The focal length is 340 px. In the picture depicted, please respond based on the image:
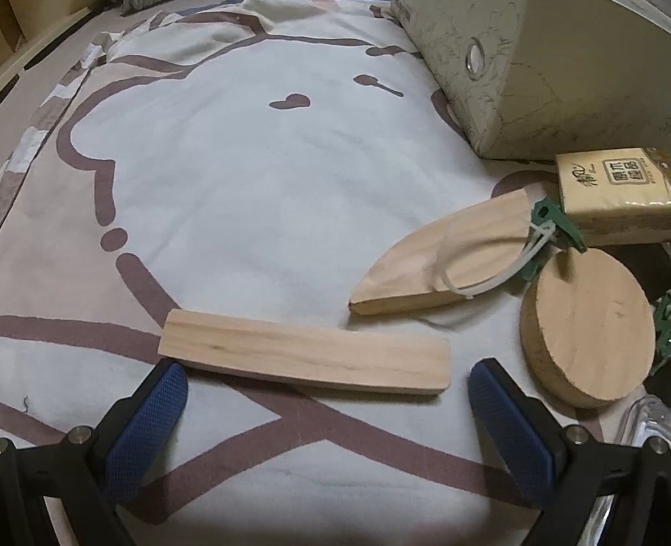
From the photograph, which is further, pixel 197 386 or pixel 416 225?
pixel 416 225

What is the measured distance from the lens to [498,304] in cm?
12.4

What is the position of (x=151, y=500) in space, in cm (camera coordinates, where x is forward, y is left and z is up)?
(7.9, 5.8, -7.4)

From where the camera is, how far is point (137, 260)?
127mm

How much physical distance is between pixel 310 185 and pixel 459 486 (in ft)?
0.452

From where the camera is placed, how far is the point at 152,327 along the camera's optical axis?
0.112 meters

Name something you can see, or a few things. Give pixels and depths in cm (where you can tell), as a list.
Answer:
- cartoon-printed bedsheet [229,175]: 15.6 cm
- round wooden disc [590,326]: 10.2 cm
- flat rectangular pale-wood block [304,353]: 10.4 cm
- yellow-wrapped tissue pack [621,196]

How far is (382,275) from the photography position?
0.116m

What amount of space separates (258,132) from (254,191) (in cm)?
4.8

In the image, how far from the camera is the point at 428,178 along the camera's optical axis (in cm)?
16.0

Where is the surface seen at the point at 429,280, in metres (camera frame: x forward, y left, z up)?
(0.115, -0.033, -0.003)

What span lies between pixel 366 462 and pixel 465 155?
0.527 feet

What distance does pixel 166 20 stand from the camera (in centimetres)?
24.4

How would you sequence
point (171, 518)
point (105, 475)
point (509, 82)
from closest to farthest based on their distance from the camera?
point (105, 475) < point (171, 518) < point (509, 82)

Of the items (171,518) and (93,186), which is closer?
(171,518)

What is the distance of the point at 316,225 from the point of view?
142mm

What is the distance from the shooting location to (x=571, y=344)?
100mm

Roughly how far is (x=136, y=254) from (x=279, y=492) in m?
0.109
